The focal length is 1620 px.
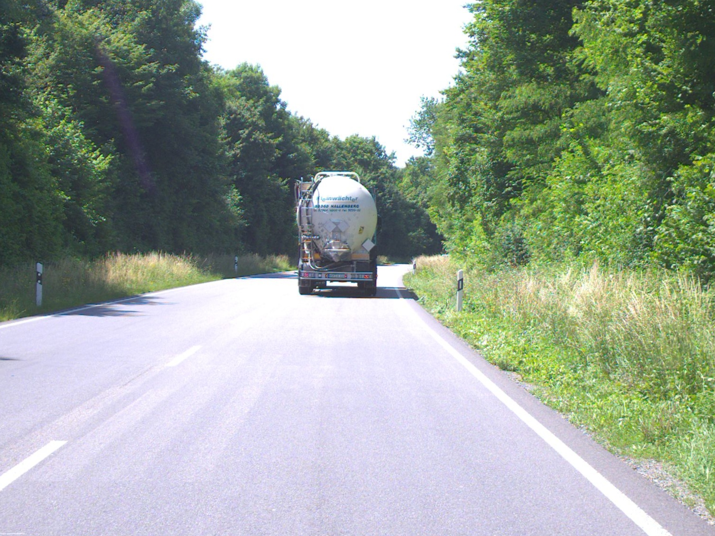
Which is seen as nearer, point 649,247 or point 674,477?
point 674,477

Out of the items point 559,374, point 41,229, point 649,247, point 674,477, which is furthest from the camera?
point 41,229

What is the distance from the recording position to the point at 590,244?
142 feet

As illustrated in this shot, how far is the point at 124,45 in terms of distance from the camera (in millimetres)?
78320

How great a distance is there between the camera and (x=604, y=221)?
38394 millimetres

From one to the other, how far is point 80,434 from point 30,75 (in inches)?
1498

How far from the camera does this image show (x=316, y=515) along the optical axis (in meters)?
9.27

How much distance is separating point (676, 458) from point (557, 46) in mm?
37892

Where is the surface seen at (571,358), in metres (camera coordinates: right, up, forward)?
(2.77, -1.16, 20.97)

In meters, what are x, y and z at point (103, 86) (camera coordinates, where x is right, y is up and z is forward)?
(-12.01, 8.52, 76.77)

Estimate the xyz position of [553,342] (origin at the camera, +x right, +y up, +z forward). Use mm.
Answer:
(2820, -1066, 23390)

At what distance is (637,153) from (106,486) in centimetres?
3013

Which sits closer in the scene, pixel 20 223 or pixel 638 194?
pixel 638 194

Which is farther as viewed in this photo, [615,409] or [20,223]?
[20,223]

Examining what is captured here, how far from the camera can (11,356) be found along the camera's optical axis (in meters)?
21.4

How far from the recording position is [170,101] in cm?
7797

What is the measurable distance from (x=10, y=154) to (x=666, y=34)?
26.5 meters

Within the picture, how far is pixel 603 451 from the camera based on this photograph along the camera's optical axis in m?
12.3

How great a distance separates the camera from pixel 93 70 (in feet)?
256

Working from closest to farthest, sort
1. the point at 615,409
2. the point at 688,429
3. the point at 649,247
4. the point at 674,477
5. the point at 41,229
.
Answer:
the point at 674,477 < the point at 688,429 < the point at 615,409 < the point at 649,247 < the point at 41,229

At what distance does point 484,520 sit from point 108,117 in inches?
2823

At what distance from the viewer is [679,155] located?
32.3m

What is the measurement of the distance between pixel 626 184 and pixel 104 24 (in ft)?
155
